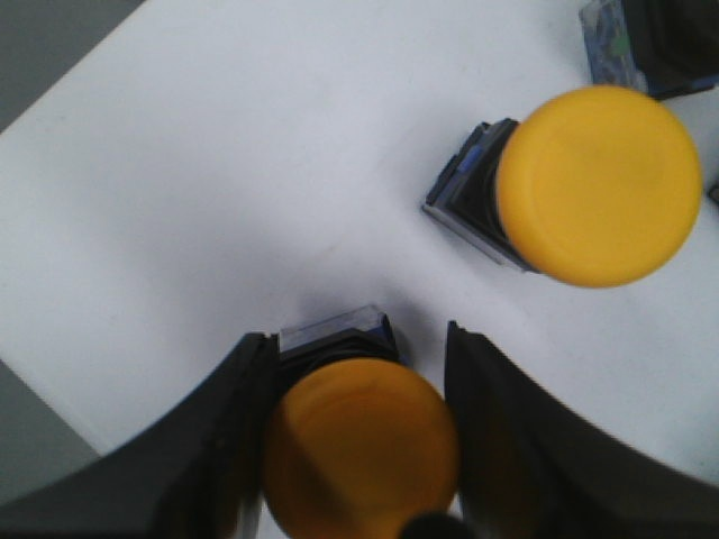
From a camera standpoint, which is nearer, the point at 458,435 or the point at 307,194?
the point at 458,435

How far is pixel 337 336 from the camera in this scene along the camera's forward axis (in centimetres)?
14.1

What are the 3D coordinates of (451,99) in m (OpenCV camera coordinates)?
(0.029, -0.046, 0.177)

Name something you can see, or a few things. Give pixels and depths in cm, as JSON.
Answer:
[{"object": "yellow button", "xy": [360, 444], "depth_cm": 10.1}]

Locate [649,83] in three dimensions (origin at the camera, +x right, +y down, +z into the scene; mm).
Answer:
(81, -45, 155)

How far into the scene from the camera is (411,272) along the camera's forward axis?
7.02 inches

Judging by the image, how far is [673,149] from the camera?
103 millimetres

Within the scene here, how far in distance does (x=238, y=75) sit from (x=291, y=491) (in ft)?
0.405

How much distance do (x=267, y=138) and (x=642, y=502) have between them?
14.2cm

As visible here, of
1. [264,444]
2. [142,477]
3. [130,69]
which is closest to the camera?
[142,477]

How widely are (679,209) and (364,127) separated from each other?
0.320ft

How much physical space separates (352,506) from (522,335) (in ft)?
0.326

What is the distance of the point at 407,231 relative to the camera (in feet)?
0.583

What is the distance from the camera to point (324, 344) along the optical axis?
0.140m

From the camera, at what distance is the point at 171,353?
17.4 cm

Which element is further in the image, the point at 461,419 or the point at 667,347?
the point at 667,347

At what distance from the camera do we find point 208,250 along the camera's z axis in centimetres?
17.4

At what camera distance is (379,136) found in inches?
6.92
